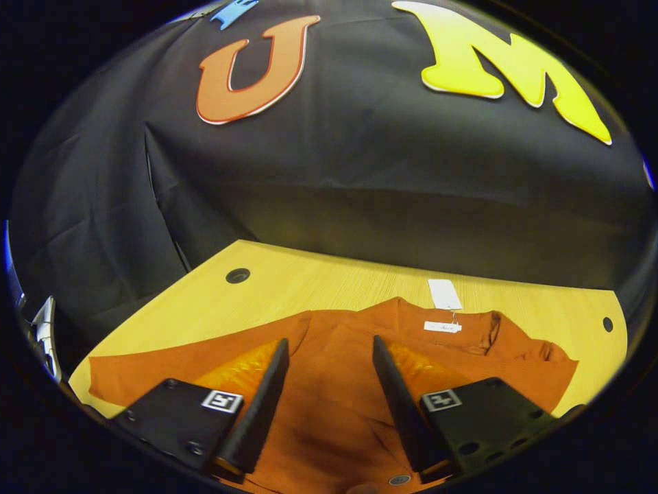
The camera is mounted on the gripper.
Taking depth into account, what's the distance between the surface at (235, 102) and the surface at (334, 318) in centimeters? 45.7
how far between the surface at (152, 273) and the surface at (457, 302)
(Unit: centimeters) 80.8
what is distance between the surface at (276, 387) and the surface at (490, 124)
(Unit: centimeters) 37.7
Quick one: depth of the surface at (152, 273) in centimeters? 52.7
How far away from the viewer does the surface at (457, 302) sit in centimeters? 31.6
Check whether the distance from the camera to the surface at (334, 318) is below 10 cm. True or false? false
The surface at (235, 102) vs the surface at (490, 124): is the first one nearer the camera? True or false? false
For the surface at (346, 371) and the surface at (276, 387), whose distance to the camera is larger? surface at (346, 371)
